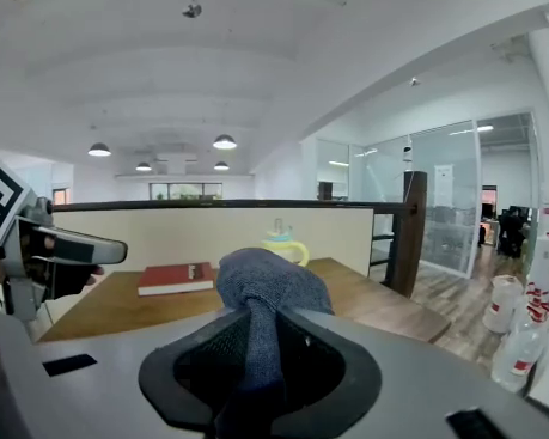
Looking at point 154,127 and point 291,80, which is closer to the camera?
point 291,80

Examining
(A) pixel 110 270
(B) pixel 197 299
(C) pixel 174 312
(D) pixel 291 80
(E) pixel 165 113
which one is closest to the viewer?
(C) pixel 174 312

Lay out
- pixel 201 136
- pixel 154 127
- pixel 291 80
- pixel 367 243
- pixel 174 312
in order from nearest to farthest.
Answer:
pixel 174 312
pixel 367 243
pixel 291 80
pixel 154 127
pixel 201 136

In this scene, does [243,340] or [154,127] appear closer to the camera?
[243,340]

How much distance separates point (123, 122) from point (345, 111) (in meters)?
5.322

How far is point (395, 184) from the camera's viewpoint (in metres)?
3.367

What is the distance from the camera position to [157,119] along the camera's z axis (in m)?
3.880

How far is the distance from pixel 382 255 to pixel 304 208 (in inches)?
32.16

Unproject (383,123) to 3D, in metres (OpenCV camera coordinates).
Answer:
(2.400, -2.083, 3.365)

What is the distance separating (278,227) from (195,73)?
3.866 meters

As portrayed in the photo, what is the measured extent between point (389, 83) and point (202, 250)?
2.098 m

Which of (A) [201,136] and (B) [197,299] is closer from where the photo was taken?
(B) [197,299]

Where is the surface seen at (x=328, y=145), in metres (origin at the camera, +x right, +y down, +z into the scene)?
(1.299, -1.772, 4.065)

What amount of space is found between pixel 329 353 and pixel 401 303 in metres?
0.575

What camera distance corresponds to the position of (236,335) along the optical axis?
84 mm

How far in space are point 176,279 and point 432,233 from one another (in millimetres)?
3729

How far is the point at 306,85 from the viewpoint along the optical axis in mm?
2550

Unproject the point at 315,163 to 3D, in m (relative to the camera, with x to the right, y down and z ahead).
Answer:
(0.859, -1.178, 3.654)

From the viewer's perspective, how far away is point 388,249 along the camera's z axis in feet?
4.050

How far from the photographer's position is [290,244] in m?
0.654

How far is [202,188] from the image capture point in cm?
520.1

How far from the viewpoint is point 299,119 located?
2.939 metres

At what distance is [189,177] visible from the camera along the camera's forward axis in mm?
5105
